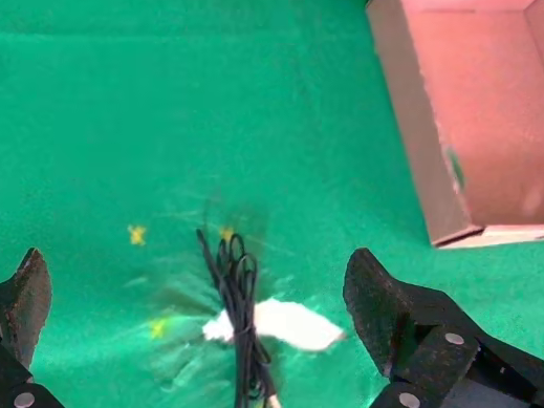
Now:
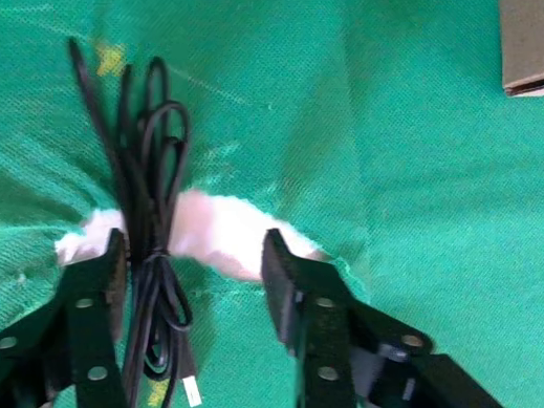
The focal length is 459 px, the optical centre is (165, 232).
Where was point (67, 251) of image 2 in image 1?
[209, 331]
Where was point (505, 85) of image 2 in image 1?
[432, 243]
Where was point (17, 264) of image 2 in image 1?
[185, 338]
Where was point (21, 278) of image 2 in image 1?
[187, 345]
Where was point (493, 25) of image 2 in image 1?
[418, 213]
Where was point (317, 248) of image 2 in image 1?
[342, 330]
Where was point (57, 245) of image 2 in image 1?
[203, 328]
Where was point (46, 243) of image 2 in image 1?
[198, 327]
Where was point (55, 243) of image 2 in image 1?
[202, 327]
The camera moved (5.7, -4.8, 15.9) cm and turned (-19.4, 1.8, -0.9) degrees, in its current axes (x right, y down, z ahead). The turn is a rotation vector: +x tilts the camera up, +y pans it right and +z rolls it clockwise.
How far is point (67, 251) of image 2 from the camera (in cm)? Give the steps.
In image 1: (209, 331)
Lens distortion: small
With the camera's turn undone = (209, 331) rotated by (19.4, -1.8, 0.9) degrees = (193, 174)
Disparity in x = 193 - 67 = 126 px
Pixels from centre = 193 - 165 = 28 px
Depth = (focal length * move right - pixels from centre * move ahead) / disparity = (459 * 5.7 - 28 * 15.9) / 126 = (2616.3 - 445.2) / 126 = 2171.1 / 126 = 17.2 cm
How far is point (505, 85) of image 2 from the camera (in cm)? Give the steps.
In image 1: (432, 243)
Lens distortion: small
With the camera's turn undone = (432, 243) rotated by (19.4, -1.8, 0.9) degrees = (426, 88)
Disparity in x = 426 - 505 = -79 px
Pixels from centre = 426 - 165 = 261 px
Depth = (focal length * move right - pixels from centre * move ahead) / disparity = (459 * 5.7 - 261 * 15.9) / (-79) = (2616.3 - 4149.9) / (-79) = -1533.6 / (-79) = 19.4 cm
